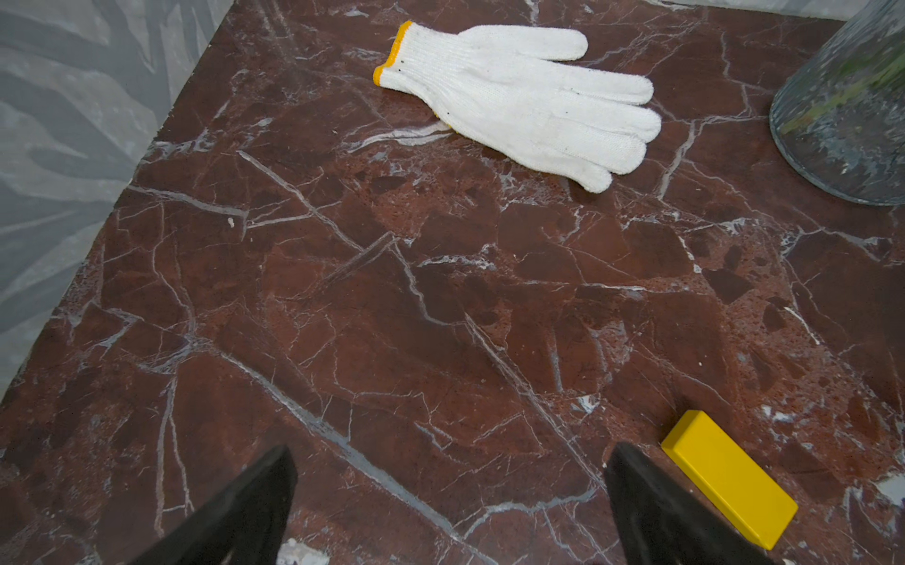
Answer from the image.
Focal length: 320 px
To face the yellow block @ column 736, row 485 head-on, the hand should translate 153 millimeters right and 80 millimeters down.
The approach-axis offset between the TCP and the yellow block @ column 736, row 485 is 43 millimeters.
